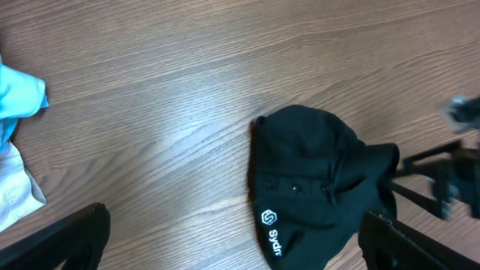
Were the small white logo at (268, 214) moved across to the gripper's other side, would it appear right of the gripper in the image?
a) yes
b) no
b)
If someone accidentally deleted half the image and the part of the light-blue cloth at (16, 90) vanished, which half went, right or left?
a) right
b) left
b)
